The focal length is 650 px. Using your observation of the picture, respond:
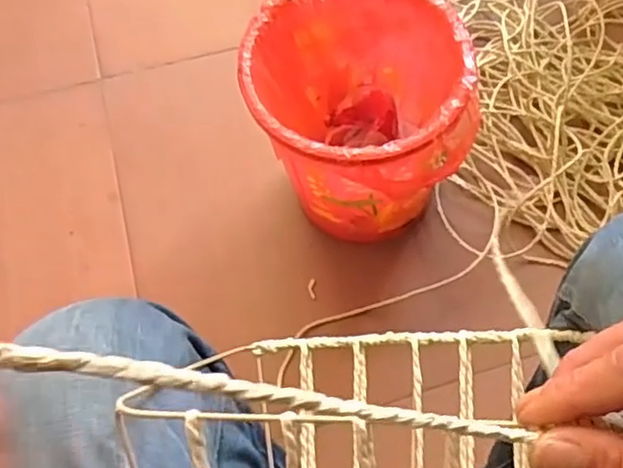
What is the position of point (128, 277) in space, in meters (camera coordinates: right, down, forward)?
(-0.234, 0.057, 0.891)

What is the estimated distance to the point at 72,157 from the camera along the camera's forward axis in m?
0.978

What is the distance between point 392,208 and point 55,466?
21.53 inches

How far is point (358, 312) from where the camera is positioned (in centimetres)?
84.1

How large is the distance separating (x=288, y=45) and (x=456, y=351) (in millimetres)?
458

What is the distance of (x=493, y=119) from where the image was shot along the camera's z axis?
896mm

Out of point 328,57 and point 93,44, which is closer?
point 328,57

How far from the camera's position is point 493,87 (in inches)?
36.21

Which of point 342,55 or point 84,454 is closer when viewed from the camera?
point 84,454

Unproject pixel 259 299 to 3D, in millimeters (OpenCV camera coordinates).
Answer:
(-65, 86, 866)

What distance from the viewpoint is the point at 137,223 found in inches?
36.90

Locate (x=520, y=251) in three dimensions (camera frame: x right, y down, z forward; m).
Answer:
(0.270, 0.022, 0.809)

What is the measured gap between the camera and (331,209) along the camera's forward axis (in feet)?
2.593

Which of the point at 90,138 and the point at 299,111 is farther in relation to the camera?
the point at 90,138

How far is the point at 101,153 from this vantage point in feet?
3.217

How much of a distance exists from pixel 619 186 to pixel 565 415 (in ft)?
2.212

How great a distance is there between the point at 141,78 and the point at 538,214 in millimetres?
629

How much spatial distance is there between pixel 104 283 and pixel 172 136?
24.8cm

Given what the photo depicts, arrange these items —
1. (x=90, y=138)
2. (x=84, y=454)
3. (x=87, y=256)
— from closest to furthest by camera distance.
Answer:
1. (x=84, y=454)
2. (x=87, y=256)
3. (x=90, y=138)

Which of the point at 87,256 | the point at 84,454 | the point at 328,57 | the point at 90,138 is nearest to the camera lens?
the point at 84,454

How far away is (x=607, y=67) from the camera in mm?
917

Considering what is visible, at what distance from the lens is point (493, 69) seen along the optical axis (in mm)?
929

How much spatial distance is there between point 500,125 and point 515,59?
0.355ft
